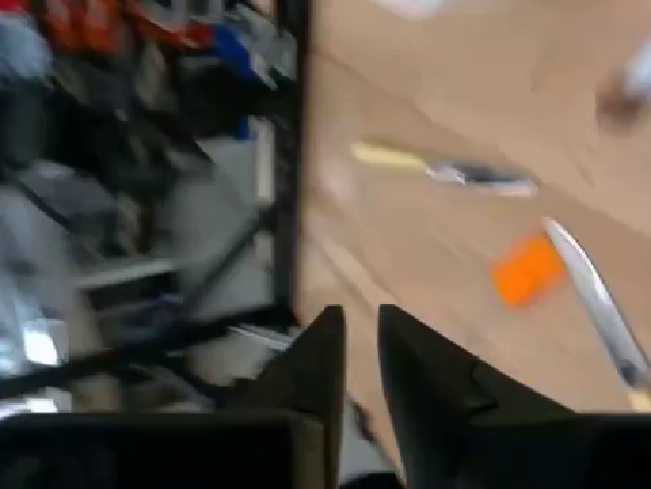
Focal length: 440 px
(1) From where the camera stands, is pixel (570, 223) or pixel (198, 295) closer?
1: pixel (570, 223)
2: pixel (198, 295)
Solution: 1
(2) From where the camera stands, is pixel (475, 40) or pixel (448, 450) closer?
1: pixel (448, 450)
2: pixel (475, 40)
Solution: 1
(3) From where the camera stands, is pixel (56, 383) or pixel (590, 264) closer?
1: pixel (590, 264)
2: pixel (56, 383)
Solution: 1
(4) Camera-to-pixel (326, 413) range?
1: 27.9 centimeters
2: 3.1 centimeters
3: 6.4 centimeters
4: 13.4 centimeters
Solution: 3
